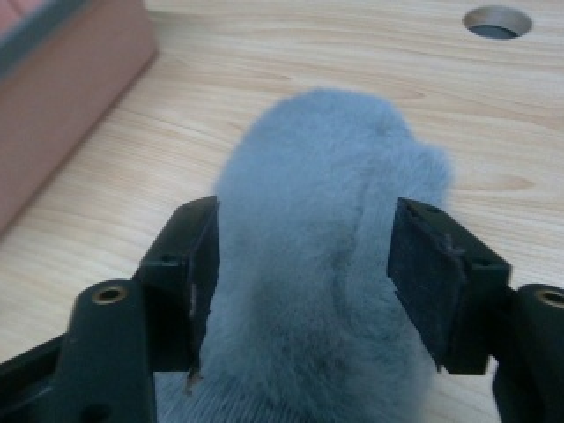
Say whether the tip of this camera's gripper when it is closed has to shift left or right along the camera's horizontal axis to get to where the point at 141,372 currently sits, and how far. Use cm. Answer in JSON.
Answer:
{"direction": "left", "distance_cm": 2.3}

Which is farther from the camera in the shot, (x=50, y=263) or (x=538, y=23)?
(x=538, y=23)

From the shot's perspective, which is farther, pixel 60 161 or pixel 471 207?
pixel 60 161

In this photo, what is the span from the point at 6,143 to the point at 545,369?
0.259 m

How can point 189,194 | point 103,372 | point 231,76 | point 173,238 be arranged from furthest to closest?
point 231,76 → point 189,194 → point 173,238 → point 103,372

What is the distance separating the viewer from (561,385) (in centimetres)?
5.0

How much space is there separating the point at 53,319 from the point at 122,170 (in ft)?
0.341

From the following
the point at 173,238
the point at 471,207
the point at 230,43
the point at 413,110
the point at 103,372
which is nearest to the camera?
the point at 103,372

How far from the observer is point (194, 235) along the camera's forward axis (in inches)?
3.25

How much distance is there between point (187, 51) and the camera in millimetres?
330

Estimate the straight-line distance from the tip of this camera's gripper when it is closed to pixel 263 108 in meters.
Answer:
0.186

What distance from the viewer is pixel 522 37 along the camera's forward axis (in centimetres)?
29.9

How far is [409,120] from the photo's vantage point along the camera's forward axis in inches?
10.17

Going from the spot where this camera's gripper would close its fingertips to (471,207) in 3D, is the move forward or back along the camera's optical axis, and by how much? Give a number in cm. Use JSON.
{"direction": "forward", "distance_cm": 10.3}

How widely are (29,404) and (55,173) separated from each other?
237mm

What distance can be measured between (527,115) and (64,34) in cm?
29.7

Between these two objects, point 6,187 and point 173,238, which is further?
point 6,187

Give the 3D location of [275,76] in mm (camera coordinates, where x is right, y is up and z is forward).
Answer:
(-5, 105, 299)

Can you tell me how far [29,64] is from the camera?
212 mm

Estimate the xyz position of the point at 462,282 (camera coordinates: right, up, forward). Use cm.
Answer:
(3.3, -1.3, 7.1)

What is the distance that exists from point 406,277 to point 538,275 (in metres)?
0.133

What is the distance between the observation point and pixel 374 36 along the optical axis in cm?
31.9

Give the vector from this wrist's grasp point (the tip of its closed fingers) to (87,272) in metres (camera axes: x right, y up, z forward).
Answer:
(-0.115, -0.028, 0.099)

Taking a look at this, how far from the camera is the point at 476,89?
27.0 cm

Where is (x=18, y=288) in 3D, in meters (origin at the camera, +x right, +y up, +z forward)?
(-0.149, -0.043, 0.209)

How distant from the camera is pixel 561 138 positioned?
0.238 m

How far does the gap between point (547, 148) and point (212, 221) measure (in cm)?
22.8
